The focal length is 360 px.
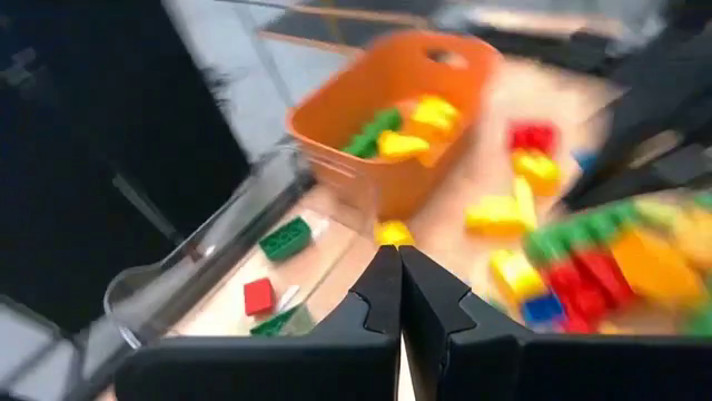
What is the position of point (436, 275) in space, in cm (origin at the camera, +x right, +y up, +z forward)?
(1.8, -1.6, 8.3)

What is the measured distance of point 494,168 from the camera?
504 mm

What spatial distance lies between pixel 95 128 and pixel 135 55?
0.912 feet

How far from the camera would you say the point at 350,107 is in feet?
1.771

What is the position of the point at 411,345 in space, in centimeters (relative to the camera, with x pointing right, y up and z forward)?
(1.2, -3.3, 8.3)

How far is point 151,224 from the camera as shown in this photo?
1392mm

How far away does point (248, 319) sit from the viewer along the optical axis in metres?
0.412

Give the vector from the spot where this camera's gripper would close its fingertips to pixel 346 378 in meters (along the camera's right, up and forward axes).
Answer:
(-0.011, 0.002, -0.074)

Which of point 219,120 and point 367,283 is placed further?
point 219,120

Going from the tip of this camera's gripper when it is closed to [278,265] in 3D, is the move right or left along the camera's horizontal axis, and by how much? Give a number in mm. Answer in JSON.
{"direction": "left", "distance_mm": 112}

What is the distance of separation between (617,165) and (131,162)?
4.653 ft

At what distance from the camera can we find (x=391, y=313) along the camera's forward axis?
0.066m

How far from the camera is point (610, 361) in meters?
0.035

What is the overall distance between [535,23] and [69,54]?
1.238 metres

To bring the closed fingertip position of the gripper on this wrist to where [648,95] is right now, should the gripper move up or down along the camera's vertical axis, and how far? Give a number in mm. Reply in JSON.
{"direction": "up", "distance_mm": 74}

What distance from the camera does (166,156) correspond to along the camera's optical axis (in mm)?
1370

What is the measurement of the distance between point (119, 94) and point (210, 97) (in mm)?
382

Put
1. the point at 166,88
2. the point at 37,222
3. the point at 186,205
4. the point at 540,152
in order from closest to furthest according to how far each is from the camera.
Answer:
the point at 540,152 < the point at 37,222 < the point at 166,88 < the point at 186,205

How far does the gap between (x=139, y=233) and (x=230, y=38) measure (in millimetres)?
2348

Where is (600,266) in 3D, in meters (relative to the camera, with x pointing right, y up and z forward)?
(0.232, -0.060, 0.344)

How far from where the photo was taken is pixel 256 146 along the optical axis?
2048 mm

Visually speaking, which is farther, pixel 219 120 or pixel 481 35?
pixel 219 120

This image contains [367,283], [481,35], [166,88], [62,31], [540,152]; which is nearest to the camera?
[367,283]

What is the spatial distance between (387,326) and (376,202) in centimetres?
38.0

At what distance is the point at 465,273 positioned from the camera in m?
0.407

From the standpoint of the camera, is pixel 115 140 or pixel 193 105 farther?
pixel 193 105

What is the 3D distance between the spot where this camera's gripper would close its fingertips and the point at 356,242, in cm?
35.3
